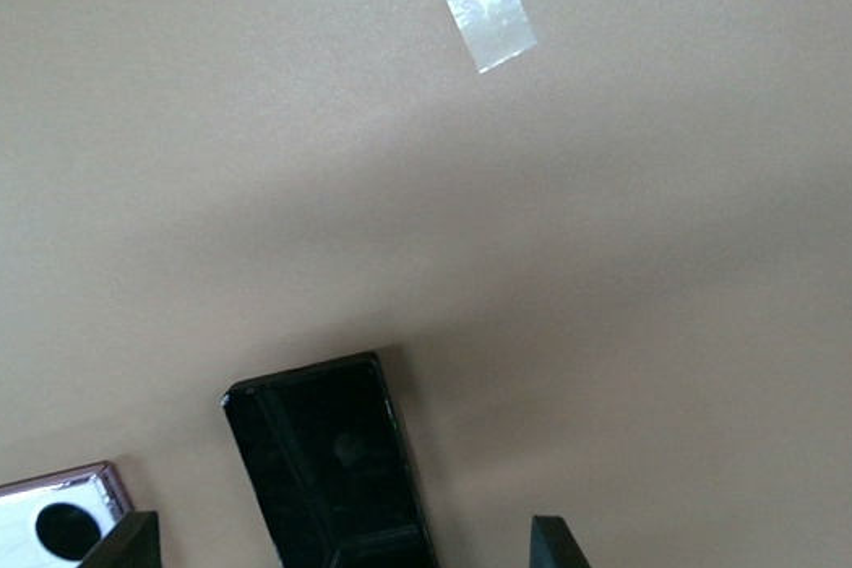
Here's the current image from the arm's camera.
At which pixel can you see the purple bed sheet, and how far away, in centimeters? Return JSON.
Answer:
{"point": null, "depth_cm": null}
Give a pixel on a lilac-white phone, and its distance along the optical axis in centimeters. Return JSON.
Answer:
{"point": [43, 536], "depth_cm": 28.9}
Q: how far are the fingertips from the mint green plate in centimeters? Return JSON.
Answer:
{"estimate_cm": null}
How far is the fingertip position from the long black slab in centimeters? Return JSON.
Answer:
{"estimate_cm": 13.0}
